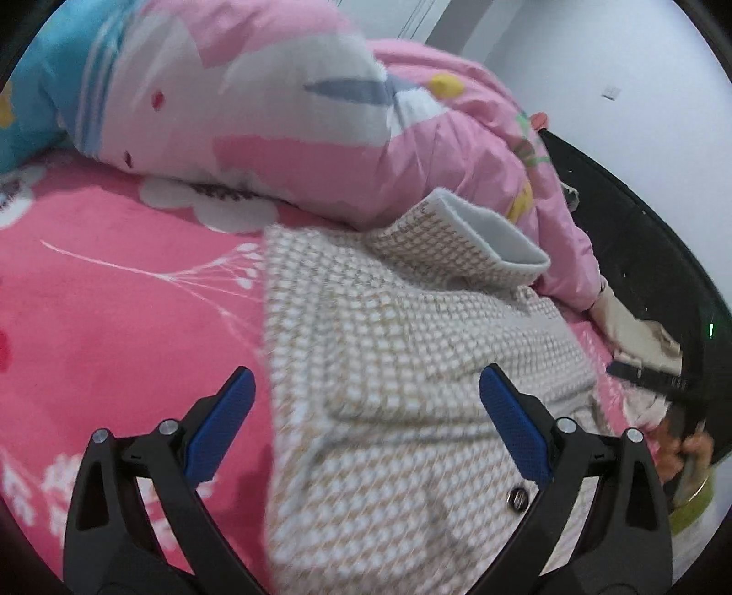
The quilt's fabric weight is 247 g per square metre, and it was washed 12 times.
- Distance from camera to the beige-and-white checked fleece jacket at pixel (394, 348): does it exceed 100 millimeters? Reply YES or NO.
= YES
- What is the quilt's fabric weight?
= The quilt's fabric weight is 247 g per square metre.
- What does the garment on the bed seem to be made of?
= It seems to be made of a soft, fleecy fabric.
- Distance of the point at (397, 532) from the lens? [mm] Digits only.
= 109
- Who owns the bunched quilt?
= I can't tell from the photo who owns the quilt.
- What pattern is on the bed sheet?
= The bed sheet has white flowers and thin branching stems on it.
